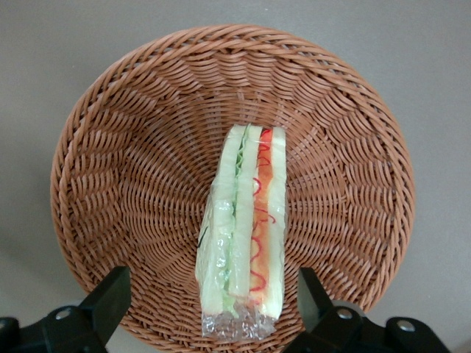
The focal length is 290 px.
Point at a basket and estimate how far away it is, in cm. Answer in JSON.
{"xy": [137, 152], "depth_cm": 26.5}
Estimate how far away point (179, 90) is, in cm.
24.1
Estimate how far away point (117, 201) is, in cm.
28.0
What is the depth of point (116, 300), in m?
0.13
